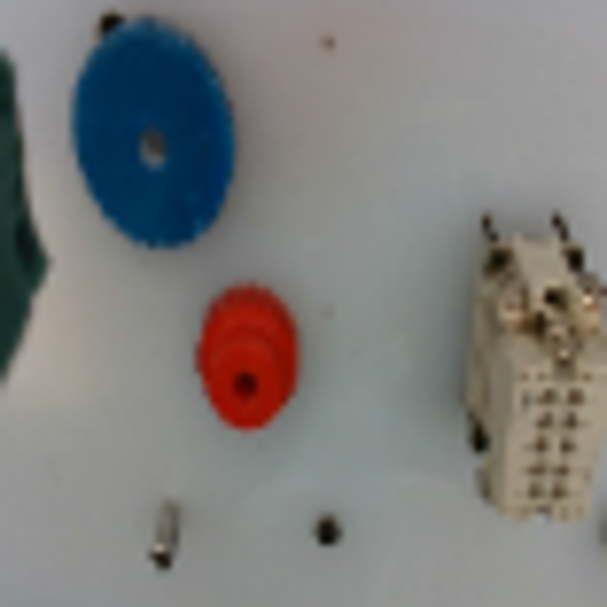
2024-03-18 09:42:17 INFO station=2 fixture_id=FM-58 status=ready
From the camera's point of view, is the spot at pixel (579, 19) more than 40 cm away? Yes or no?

No.

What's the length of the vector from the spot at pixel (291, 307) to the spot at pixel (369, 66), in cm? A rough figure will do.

12 cm.

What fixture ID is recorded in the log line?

The recorded fixture ID is FM-58.

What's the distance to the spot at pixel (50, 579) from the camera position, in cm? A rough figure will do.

35 cm.

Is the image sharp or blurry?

The image is blurry and appears to be of low resolution.

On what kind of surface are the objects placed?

A plain, pale grey surface

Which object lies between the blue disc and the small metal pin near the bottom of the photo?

A red, stepped round piece with a hole in it lies between them.

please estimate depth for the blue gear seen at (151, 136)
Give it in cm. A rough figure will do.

24 cm.

